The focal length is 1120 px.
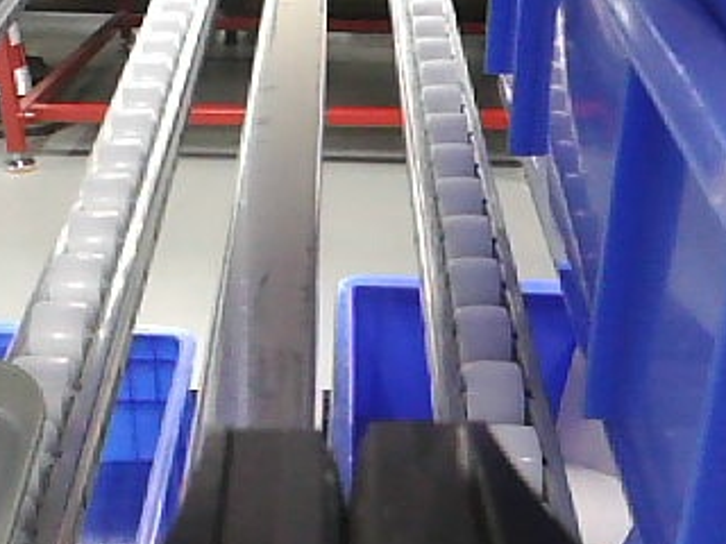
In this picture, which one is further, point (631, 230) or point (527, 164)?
point (527, 164)

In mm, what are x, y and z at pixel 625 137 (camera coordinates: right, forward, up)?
(76, 327, 40)

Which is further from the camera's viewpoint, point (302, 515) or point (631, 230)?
point (631, 230)

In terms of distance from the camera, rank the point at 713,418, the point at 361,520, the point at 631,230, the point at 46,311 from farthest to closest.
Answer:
the point at 46,311
the point at 631,230
the point at 713,418
the point at 361,520

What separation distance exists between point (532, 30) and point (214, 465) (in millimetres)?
428

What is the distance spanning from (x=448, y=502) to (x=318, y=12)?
71.1cm

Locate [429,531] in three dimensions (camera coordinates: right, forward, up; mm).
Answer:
(6, 95, -22)

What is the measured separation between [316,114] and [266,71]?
0.07 metres

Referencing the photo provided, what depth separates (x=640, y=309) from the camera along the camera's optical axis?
0.35 meters

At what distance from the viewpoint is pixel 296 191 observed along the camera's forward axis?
526 millimetres

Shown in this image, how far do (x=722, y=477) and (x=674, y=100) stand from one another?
0.274 ft

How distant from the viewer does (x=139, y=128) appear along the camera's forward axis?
2.087 ft

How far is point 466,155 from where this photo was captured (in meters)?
0.64

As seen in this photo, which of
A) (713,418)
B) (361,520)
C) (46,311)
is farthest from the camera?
(46,311)

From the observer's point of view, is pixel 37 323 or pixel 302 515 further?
pixel 37 323

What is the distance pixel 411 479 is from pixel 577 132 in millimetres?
364

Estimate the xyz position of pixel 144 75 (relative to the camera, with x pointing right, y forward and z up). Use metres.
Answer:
(-0.139, 0.699, 0.125)

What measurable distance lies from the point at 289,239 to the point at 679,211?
0.21m

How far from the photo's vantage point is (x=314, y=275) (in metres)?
0.46

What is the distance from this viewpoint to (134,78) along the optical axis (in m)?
0.69

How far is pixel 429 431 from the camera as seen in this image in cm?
10.9

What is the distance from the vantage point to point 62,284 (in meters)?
0.49

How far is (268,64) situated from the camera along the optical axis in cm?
68.9
